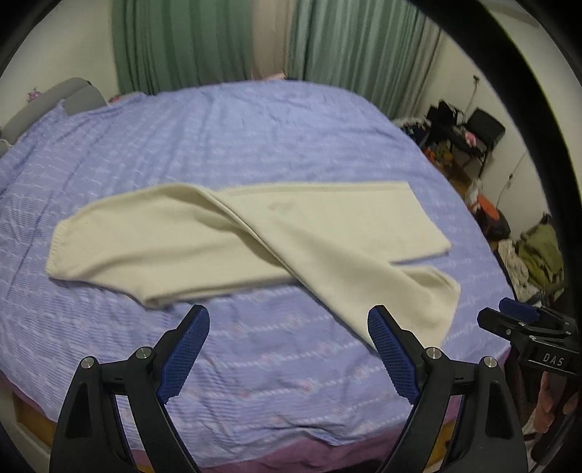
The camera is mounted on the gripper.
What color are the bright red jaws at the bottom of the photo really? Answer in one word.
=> Black
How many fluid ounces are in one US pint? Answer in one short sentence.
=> One US pint is 16 US fluid ounces.
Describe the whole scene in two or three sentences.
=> A bed with a patterned bluish-purple cover fills most of the view, with beige fabric spread out on top of it. Greenish curtains hang at the far side, and assorted items are cluttered along the right. Black gripper jaws reach in from the bottom.
Which of these two is further from the camera: the pants @ <254, 232>, the bed @ <254, 138>? Answer in a sentence.
=> Between the pants @ <254, 232> and the bed @ <254, 138>, the object deeper in the scene is the bed.
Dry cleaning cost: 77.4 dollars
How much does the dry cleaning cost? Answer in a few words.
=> 77.4 dollars
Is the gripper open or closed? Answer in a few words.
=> It is open.
